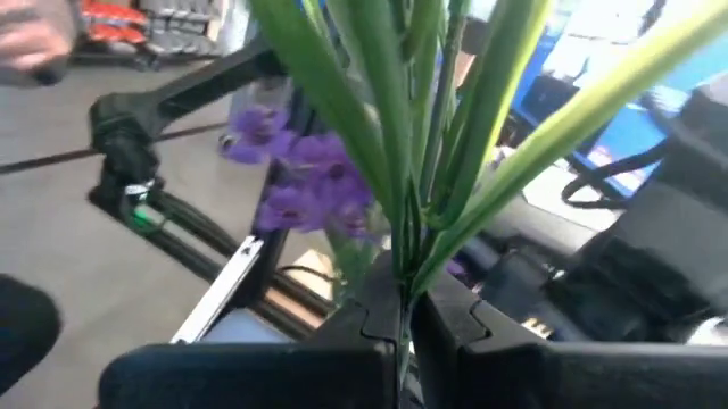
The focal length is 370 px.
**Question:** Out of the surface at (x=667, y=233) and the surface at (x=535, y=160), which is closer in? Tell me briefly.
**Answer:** It's the surface at (x=535, y=160).

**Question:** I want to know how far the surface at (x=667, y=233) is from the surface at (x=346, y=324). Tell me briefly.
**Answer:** 162 millimetres or so.

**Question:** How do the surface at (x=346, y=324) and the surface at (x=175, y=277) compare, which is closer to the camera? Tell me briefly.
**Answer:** The closer one is the surface at (x=346, y=324).

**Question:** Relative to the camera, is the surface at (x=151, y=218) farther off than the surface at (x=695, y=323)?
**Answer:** Yes

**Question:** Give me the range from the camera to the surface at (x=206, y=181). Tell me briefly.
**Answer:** 2140 millimetres.

